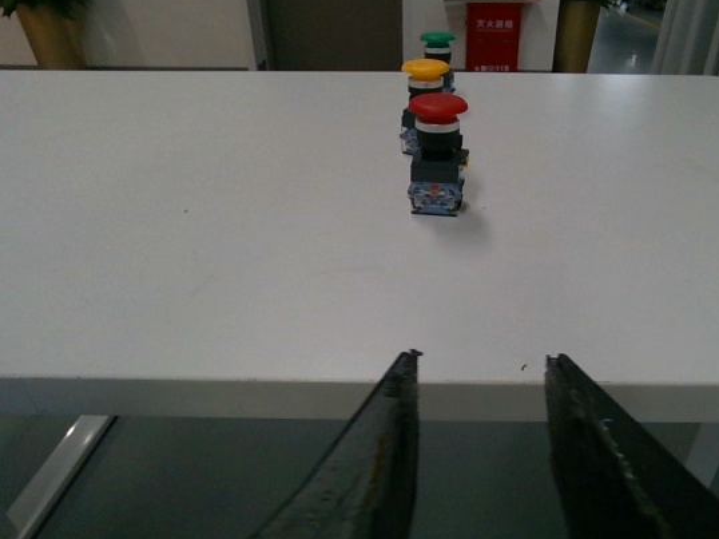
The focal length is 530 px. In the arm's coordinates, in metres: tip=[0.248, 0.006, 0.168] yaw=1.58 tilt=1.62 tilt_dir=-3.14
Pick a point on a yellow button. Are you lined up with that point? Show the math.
Yellow button: at (425, 71)
Where the gripper would land if it went straight down: below the image
Offset right in the image ≈ -0.011 m
Offset up in the image ≈ 0.367 m
Image right, in the arm's axes = (cos(yaw), sin(yaw)) = (cos(1.58), sin(1.58)) = (-0.009, 1.000)
Image up, in the arm's axes = (-sin(yaw), cos(yaw)) = (-1.000, -0.009)
Move = offset right × image right + offset up × image up = -0.011 × (-0.009, 1.000) + 0.367 × (-1.000, -0.009) = (-0.367, -0.014) m
New position = tip + move = (0.248, 0.006) + (-0.367, -0.014) = (-0.119, -0.008) m
Length of the move = √((-0.367)² + (-0.014)²) = 0.367 m
Lined up (within 0.02 m)? 0.367 ≥ 0.02, so no
